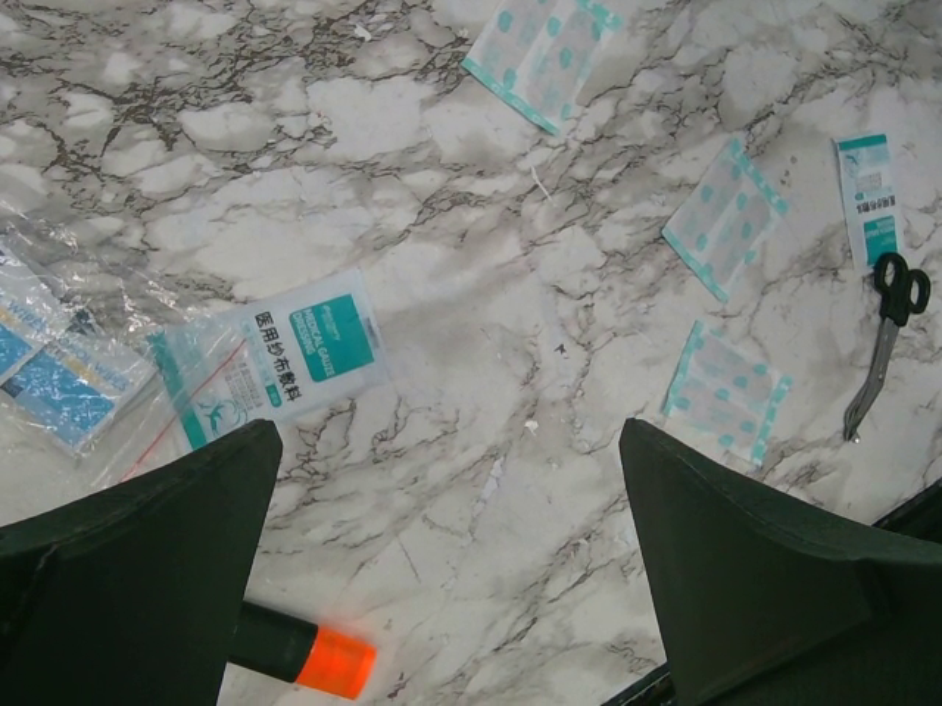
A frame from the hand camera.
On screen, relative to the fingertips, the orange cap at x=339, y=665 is lower.
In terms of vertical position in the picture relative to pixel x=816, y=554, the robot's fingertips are further up.
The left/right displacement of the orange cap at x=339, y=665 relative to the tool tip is 0.058 metres to the left.
